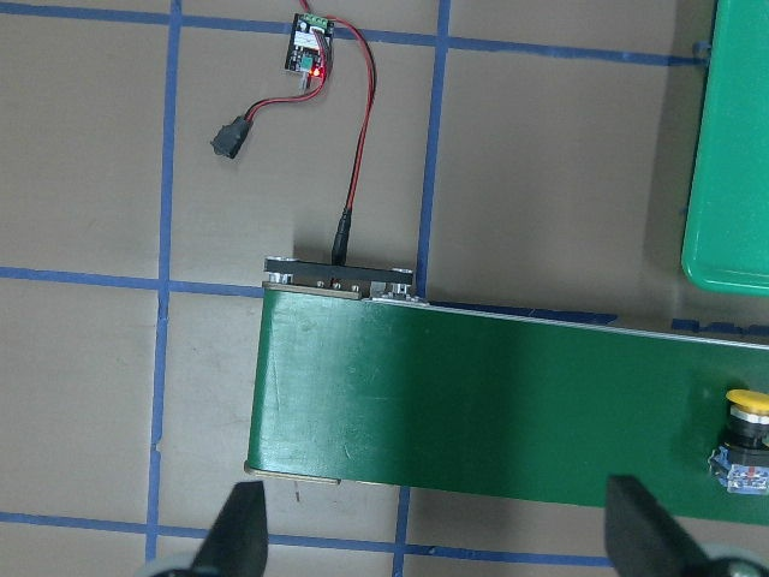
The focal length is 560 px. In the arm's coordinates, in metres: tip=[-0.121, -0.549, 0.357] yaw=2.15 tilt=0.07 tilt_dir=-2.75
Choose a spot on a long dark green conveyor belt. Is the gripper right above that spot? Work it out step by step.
Long dark green conveyor belt: pixel (380, 393)
Where the gripper would land: (401, 346)
Offset right in the picture ≈ -0.019 m
Offset up in the picture ≈ -0.039 m
Picture right, in the arm's axes = (cos(yaw), sin(yaw)) = (cos(2.15), sin(2.15)) = (-0.547, 0.837)
Picture up, in the arm's axes = (-sin(yaw), cos(yaw)) = (-0.837, -0.547)
Move = offset right × picture right + offset up × picture up = -0.019 × (-0.547, 0.837) + (-0.039) × (-0.837, -0.547) = (0.043, 0.005) m
Target = tip + move = (-0.121, -0.549) + (0.043, 0.005) = (-0.078, -0.544) m
Length of the move = √(0.043² + 0.005²) = 0.043 m
Lined up (within 0.02 m)? 0.043 ≥ 0.02, so no
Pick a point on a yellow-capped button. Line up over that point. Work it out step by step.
Yellow-capped button: pixel (749, 403)
Where the gripper would land: (401, 346)
Offset right in the picture ≈ 0.277 m
Offset up in the picture ≈ -0.051 m
Picture right, in the arm's axes = (cos(yaw), sin(yaw)) = (cos(2.15), sin(2.15)) = (-0.547, 0.837)
Picture up, in the arm's axes = (-sin(yaw), cos(yaw)) = (-0.837, -0.547)
Move = offset right × picture right + offset up × picture up = 0.277 × (-0.547, 0.837) + (-0.051) × (-0.837, -0.547) = (-0.109, 0.260) m
Target = tip + move = (-0.121, -0.549) + (-0.109, 0.260) = (-0.230, -0.289) m
Length of the move = √((-0.109)² + 0.260²) = 0.282 m
Lined up to begin with (within 0.02 m)? 0.282 ≥ 0.02, so no
